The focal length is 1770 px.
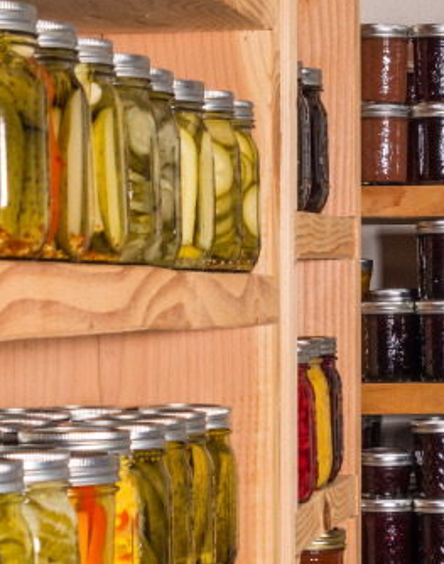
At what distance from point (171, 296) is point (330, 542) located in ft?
2.49

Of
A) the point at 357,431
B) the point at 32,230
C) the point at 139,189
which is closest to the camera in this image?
the point at 32,230

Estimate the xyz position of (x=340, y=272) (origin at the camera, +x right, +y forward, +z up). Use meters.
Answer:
(0.13, 2.02, 0.01)

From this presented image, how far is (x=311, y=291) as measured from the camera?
202 cm

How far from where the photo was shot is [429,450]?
2.60 metres

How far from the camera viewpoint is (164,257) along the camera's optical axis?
1.24m

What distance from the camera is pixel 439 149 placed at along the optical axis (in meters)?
2.64

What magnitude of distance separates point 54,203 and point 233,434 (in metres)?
0.53

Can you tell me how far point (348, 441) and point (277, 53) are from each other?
0.66 meters

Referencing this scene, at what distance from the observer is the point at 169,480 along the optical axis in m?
1.24

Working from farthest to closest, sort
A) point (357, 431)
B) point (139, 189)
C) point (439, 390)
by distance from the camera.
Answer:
point (439, 390) → point (357, 431) → point (139, 189)

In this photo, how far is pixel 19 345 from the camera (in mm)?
1633

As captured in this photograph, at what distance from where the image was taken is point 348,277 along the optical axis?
2.01 metres

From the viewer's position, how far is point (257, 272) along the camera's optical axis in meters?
1.49

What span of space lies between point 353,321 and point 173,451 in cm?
79

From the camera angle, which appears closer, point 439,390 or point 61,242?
point 61,242

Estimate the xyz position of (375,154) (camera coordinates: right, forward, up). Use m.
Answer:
(0.23, 2.63, 0.19)

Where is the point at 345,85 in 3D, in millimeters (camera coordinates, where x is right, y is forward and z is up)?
(141, 2033, 225)

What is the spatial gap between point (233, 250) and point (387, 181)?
4.15ft

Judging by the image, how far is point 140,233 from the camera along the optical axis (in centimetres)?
118

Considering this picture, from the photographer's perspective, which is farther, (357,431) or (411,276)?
(411,276)

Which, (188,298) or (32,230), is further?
(188,298)

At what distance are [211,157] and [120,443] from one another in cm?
29
